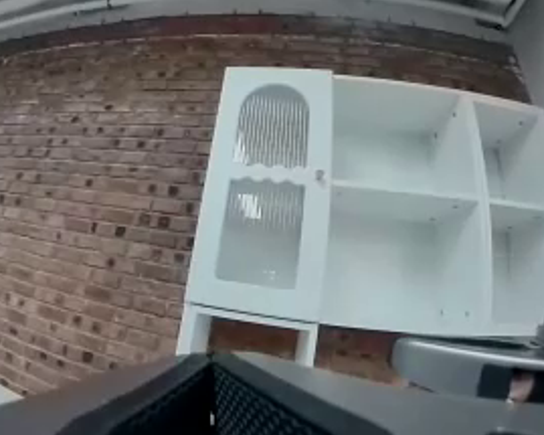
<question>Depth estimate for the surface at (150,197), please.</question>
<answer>40.0 in</answer>
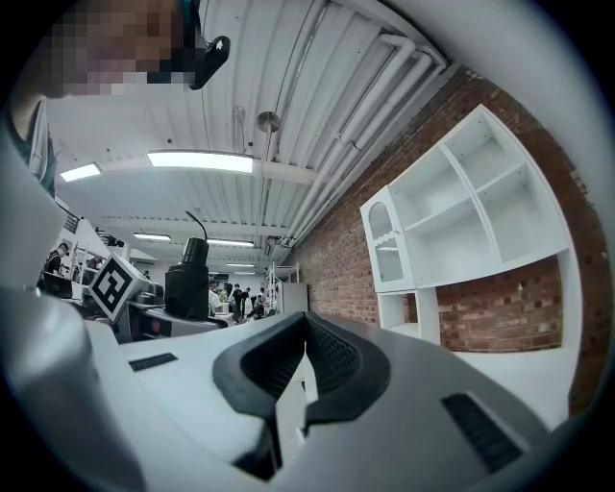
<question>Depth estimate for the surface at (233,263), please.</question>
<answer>156.3 in</answer>
